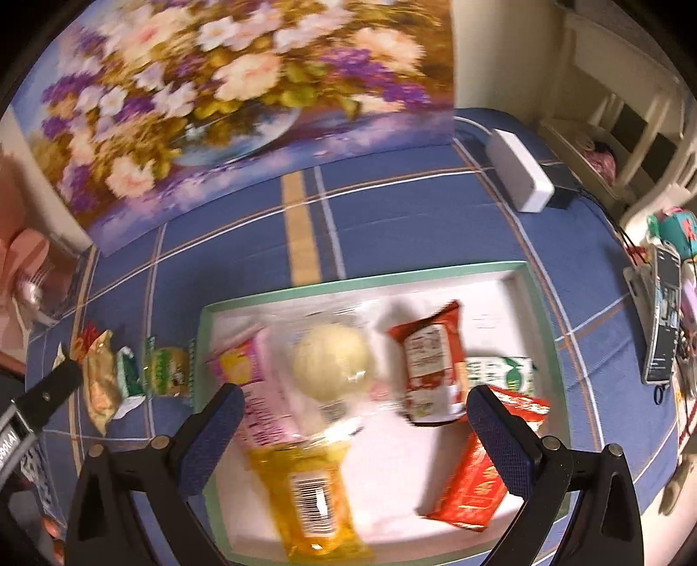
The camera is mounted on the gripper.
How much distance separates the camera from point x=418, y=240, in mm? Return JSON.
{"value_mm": 251}
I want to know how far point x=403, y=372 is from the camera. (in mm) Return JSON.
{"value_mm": 204}
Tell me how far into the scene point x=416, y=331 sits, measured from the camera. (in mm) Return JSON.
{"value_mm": 186}
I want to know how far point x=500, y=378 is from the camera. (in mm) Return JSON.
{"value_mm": 169}
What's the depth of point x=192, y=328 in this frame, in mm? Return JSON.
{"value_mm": 242}
